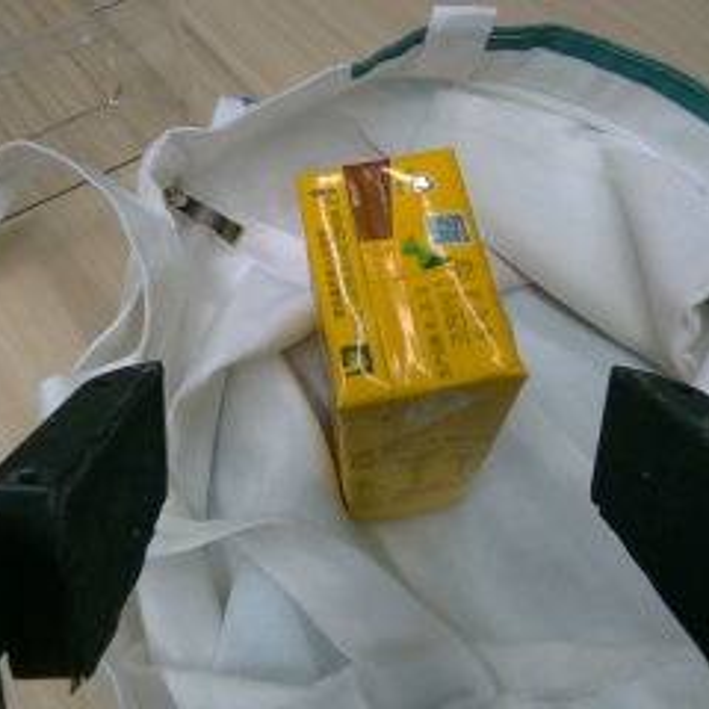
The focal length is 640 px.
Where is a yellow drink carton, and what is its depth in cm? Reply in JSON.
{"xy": [412, 344], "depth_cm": 13.5}
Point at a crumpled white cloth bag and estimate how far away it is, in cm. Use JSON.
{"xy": [639, 296], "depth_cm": 23.2}
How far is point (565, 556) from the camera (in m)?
0.216
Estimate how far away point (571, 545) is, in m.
0.218
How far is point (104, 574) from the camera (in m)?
0.075
